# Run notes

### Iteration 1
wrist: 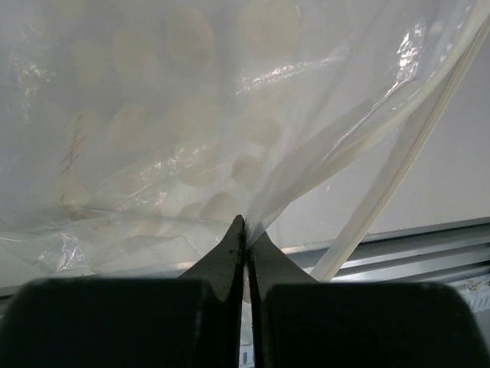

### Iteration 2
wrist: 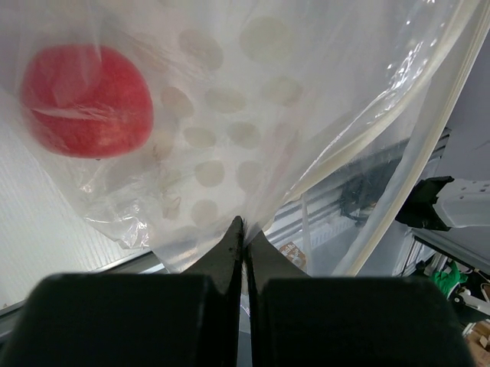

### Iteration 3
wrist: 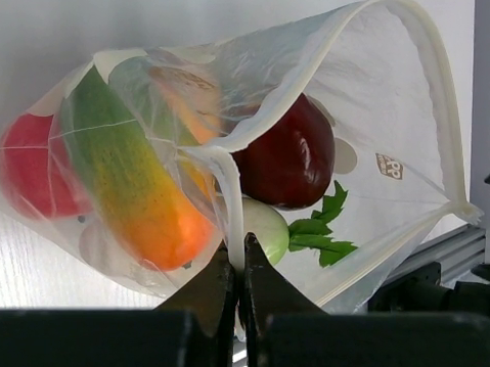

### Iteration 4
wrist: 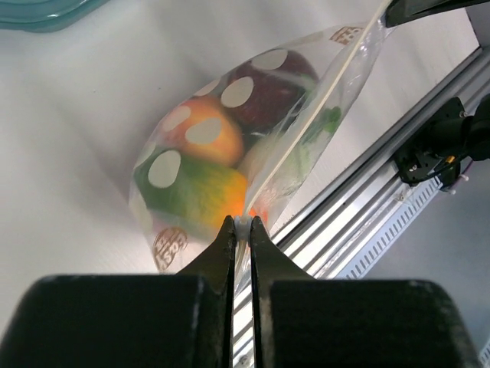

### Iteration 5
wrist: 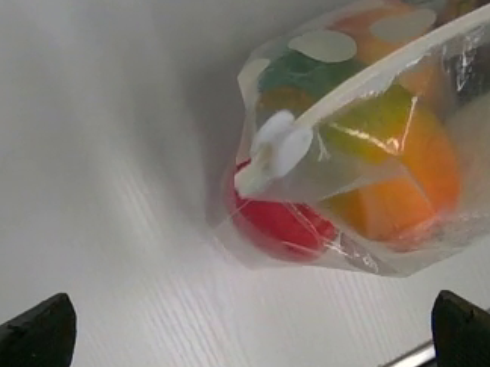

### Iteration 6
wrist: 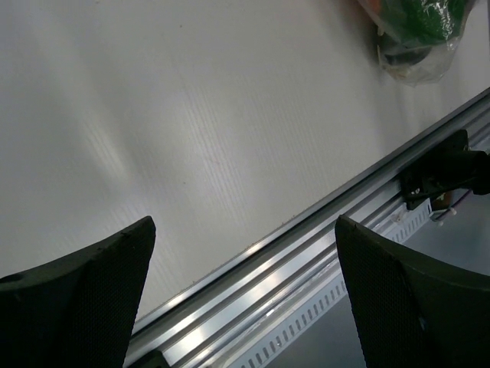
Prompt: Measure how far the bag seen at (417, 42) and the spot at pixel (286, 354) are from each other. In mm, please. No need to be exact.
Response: around 411 mm

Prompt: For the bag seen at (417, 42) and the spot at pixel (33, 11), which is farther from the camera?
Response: the bag seen at (417, 42)

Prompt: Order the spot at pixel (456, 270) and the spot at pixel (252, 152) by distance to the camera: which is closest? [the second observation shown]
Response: the spot at pixel (252, 152)

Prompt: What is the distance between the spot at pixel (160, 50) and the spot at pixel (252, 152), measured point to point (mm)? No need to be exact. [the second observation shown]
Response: around 136 mm

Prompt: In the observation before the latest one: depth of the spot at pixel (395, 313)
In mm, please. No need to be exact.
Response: around 391 mm

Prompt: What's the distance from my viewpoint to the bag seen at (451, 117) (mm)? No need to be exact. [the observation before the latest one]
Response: around 243 mm

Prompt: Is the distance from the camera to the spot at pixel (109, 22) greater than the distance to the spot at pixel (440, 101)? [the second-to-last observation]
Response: yes

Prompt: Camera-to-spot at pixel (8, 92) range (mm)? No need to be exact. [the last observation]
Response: around 215 mm

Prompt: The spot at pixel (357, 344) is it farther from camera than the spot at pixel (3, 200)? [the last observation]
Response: yes

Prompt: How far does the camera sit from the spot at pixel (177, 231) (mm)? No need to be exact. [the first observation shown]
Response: around 285 mm

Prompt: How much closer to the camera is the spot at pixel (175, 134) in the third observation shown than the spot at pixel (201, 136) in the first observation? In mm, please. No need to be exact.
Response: 87 mm

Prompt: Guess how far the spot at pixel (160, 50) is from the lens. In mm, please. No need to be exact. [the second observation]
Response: around 247 mm

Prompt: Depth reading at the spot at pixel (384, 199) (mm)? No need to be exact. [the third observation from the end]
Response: around 484 mm

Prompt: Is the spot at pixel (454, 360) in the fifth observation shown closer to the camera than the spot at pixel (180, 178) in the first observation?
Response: yes

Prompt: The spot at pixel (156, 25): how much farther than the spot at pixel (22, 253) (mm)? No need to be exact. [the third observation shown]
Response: around 45 mm

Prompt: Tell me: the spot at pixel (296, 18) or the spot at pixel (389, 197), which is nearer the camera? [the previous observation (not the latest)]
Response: the spot at pixel (389, 197)

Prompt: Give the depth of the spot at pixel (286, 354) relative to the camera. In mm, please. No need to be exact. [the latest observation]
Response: around 391 mm

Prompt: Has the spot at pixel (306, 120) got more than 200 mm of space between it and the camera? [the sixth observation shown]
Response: yes

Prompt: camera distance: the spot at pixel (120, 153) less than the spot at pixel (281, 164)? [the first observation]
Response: yes

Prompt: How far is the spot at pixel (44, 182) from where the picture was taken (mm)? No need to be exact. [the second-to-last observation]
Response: around 342 mm

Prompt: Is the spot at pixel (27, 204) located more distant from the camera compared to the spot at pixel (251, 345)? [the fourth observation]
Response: yes

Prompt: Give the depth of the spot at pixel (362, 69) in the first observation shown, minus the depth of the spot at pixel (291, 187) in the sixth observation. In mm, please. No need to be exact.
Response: -78 mm

